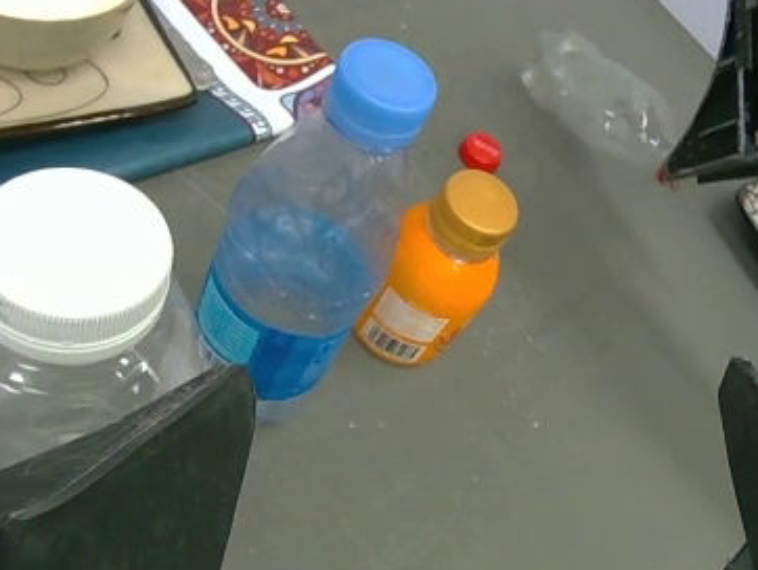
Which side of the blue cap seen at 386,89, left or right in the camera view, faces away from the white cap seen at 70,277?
right
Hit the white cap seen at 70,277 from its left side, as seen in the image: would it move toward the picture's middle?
yes
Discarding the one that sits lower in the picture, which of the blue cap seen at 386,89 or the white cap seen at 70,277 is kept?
the blue cap
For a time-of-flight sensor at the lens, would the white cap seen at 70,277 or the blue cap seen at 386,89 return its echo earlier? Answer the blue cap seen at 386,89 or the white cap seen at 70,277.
the white cap
